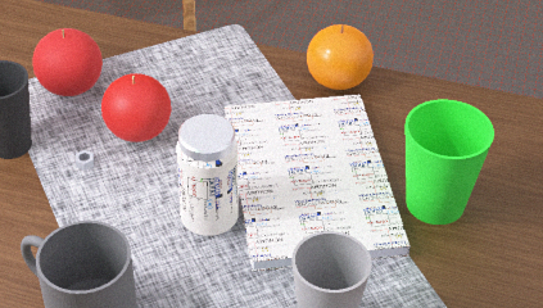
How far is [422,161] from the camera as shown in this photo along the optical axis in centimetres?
101.4

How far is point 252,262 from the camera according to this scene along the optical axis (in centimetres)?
103.4

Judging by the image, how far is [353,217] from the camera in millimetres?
1063

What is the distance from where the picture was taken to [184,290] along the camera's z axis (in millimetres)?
1010

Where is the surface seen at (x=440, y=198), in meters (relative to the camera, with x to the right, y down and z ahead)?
(0.170, 0.044, 1.045)

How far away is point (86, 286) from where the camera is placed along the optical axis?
3.298ft

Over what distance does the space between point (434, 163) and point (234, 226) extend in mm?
217

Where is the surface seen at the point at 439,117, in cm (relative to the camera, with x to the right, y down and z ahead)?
(17.2, -3.8, 106.7)

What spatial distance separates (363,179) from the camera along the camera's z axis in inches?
43.43

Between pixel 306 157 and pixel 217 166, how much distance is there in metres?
0.164

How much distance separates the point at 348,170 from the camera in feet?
3.649

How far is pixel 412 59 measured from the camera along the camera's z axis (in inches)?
98.04

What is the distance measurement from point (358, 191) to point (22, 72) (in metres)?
0.384

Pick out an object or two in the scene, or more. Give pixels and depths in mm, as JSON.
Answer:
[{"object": "cup", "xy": [443, 176], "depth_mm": 1018}, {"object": "book", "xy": [312, 179], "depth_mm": 1101}, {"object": "mug", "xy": [80, 270], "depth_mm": 999}]
